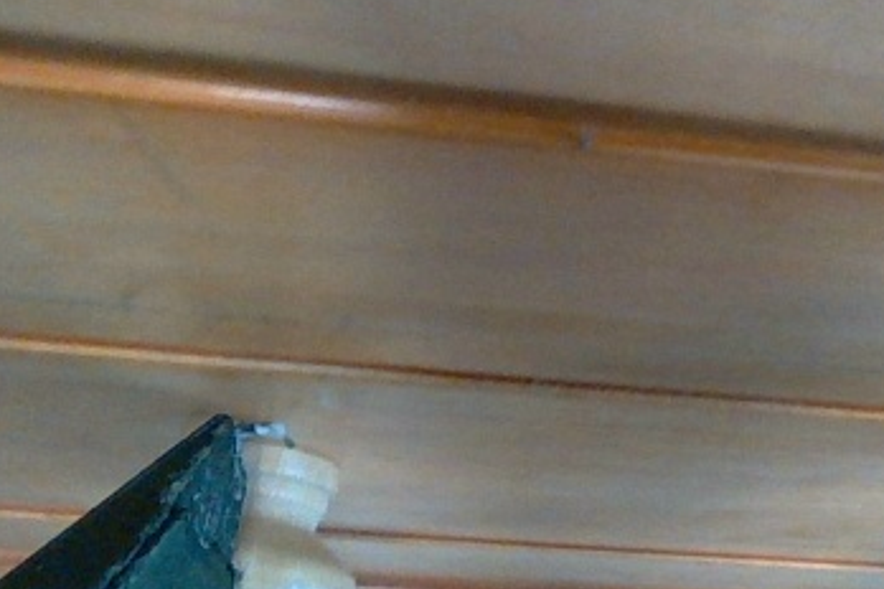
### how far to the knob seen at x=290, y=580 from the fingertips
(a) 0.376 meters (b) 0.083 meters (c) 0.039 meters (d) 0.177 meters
c

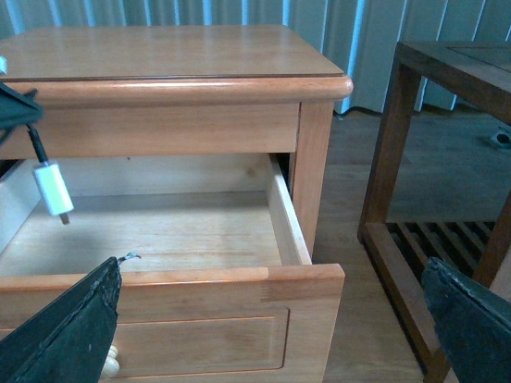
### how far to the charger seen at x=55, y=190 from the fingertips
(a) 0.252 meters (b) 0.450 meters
a

